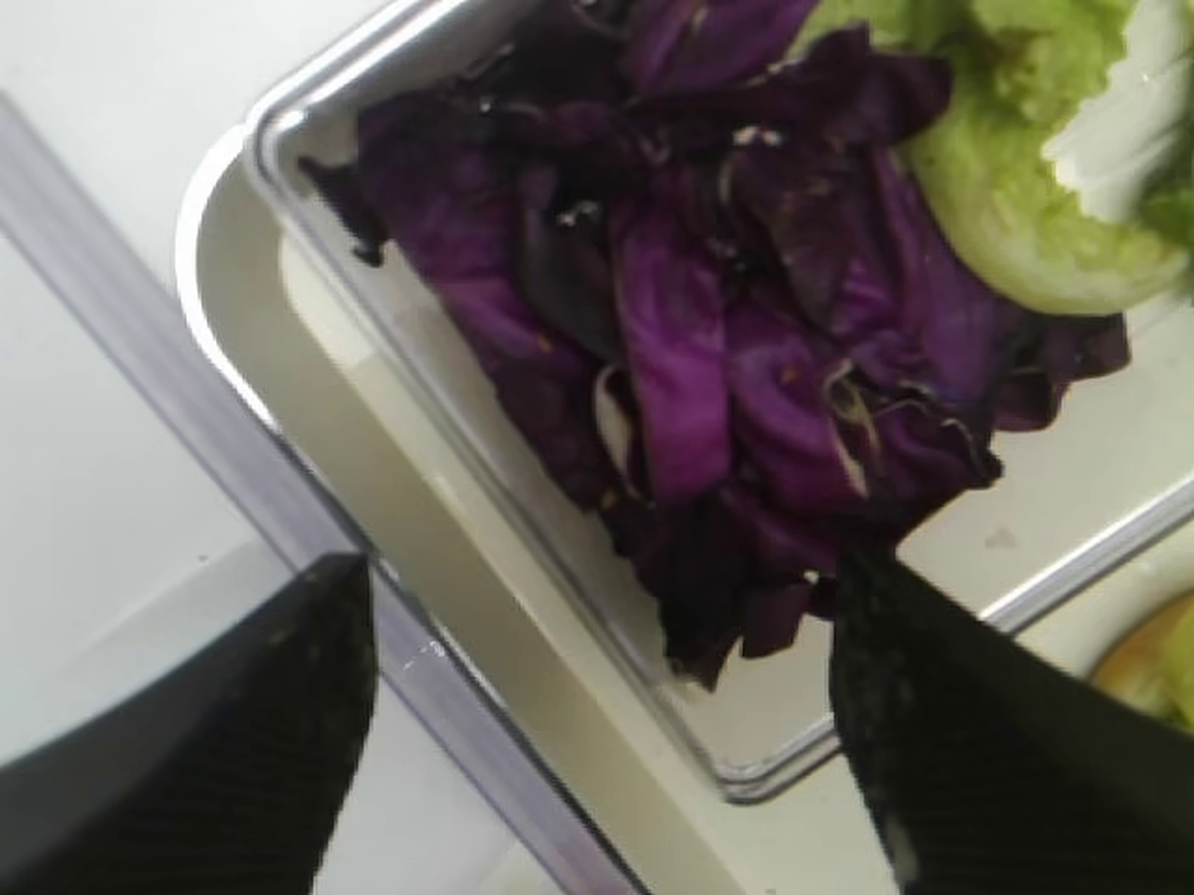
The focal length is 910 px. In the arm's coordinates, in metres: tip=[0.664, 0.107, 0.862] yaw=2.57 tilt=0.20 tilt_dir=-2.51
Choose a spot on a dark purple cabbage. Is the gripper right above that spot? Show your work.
Dark purple cabbage: pixel (648, 204)
Spot straight below the gripper: (583, 507)
Offset right in the picture ≈ 0.012 m
Offset up in the picture ≈ 0.054 m
Picture right, in the arm's axes = (cos(yaw), sin(yaw)) = (cos(2.57), sin(2.57)) = (-0.841, 0.541)
Picture up, in the arm's axes = (-sin(yaw), cos(yaw)) = (-0.541, -0.841)
Move = offset right · picture right + offset up · picture up = 0.012 · (-0.841, 0.541) + 0.054 · (-0.541, -0.841) = (-0.039, -0.039) m
Goal = tip + move = (0.664, 0.107) + (-0.039, -0.039) = (0.625, 0.068) m
Distance to move = √((-0.039)² + (-0.039)²) = 0.055 m
Lined up (within 0.02 m)? 0.055 ≥ 0.02, so no
